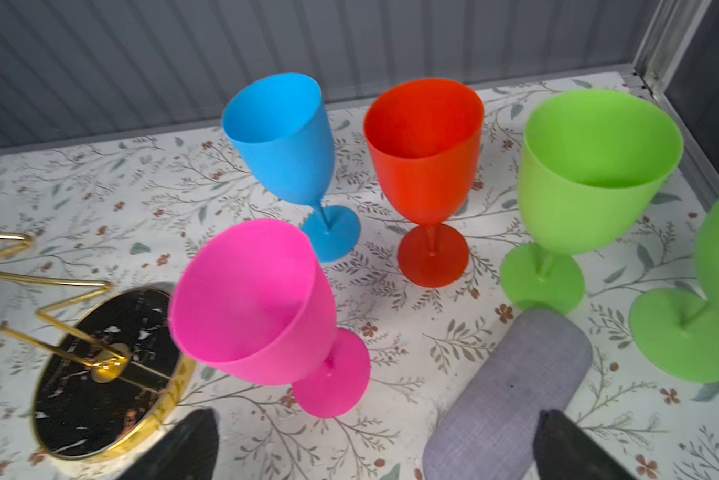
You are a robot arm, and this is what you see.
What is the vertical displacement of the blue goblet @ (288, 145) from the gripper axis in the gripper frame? up by 0.02 m
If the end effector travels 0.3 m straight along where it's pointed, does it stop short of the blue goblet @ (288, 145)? no
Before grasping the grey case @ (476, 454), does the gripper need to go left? no
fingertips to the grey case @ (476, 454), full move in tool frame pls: right by 0.07 m / down by 0.15 m / forward by 0.09 m
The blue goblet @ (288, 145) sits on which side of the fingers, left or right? left
